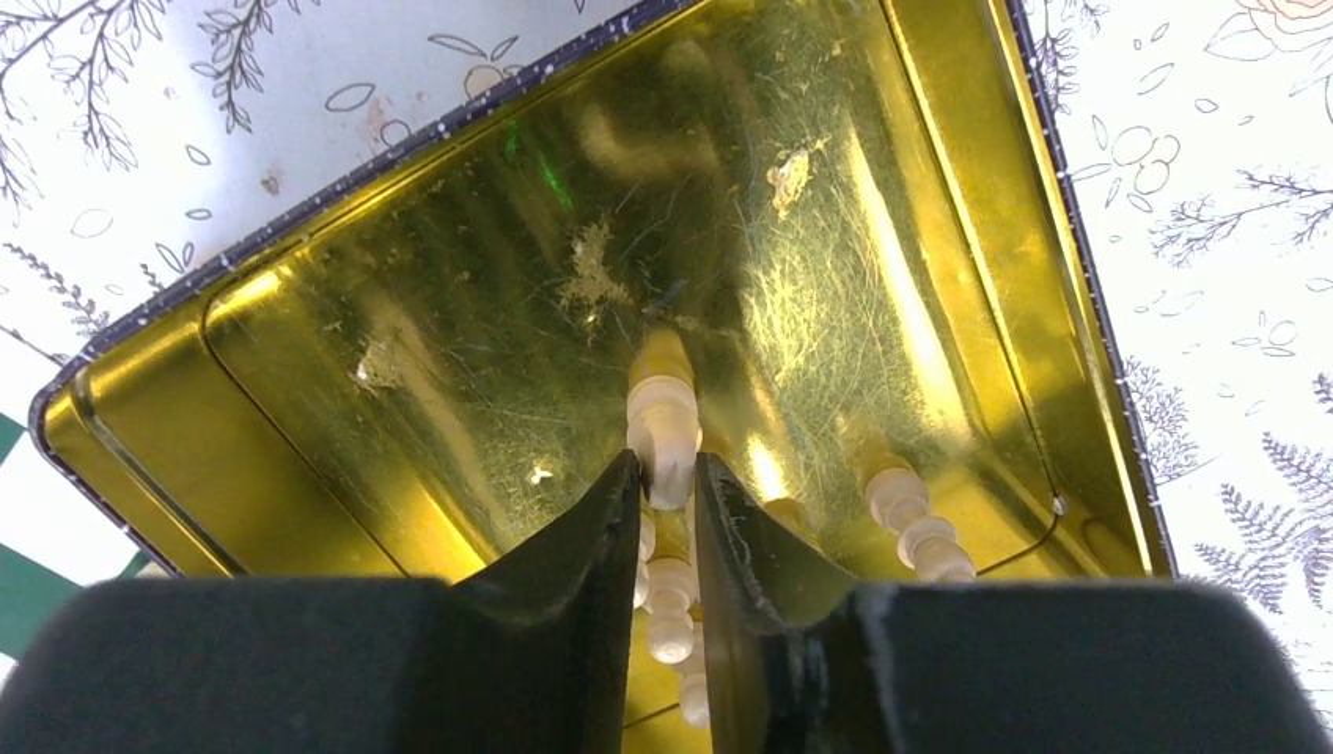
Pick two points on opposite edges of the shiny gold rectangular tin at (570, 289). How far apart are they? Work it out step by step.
Actual size ≈ 14.9 cm
Opposite edges: (174, 290), (1088, 288)
Size in pixels = √((1088 - 174)² + (290 - 288)²) = 914 px
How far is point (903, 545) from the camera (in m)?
0.160
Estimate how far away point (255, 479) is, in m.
0.152
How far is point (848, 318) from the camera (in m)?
0.165
